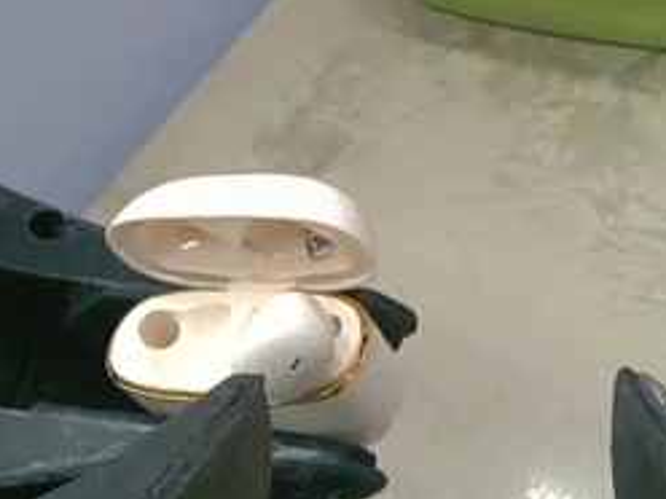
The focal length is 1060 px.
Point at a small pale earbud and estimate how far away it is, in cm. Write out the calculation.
Location: (283, 344)
Edges: (249, 316), (330, 379)
Size in the image = sqrt((330 - 249)^2 + (379 - 316)^2) = 103 px
Real size: about 1.8 cm
Depth = focal length * real size / size in the image = 1060 * 1.8 / 103 = 18.5 cm
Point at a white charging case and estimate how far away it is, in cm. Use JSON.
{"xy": [243, 240], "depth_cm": 19.2}
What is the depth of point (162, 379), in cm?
19.0
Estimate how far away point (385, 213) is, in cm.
66.3
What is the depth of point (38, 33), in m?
0.746
